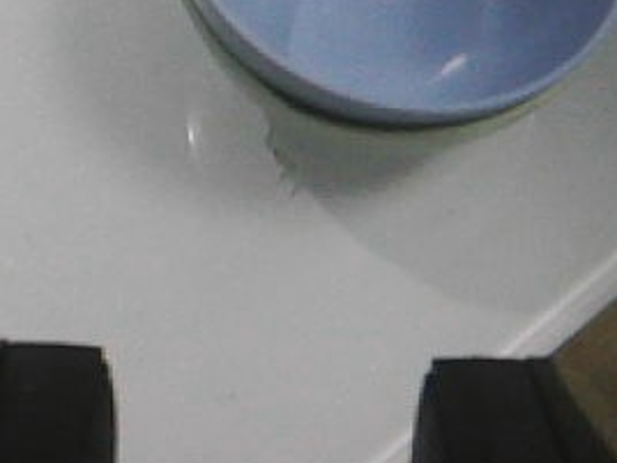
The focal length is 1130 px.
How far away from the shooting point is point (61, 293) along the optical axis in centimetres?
33.8

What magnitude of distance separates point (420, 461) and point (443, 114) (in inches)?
7.65

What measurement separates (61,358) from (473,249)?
0.25 m

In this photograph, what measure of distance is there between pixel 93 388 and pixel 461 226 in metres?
0.26

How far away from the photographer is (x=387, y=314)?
342 mm

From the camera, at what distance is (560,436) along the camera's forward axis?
100 mm

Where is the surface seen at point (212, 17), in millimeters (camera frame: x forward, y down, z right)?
(295, -57, -25)

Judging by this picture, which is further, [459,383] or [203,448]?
[203,448]

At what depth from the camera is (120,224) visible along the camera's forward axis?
0.35 m

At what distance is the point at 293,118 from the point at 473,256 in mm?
77

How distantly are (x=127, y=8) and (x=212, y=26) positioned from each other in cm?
8.4

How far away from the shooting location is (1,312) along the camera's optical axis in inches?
13.20

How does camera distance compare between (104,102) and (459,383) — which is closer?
(459,383)

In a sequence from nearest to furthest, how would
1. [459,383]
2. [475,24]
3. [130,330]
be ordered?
[459,383]
[130,330]
[475,24]

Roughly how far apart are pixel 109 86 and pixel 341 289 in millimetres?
101

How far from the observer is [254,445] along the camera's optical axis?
0.33 m

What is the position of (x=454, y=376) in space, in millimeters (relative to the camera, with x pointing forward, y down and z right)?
(110, 14, 14)

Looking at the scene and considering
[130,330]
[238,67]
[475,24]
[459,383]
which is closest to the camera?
[459,383]

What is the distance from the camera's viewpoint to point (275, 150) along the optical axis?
35.9 cm

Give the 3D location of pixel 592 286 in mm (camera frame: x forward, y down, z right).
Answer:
(350, 17, 87)

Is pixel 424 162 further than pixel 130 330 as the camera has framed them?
Yes

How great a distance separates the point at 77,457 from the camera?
0.10 meters

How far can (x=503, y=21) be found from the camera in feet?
1.16
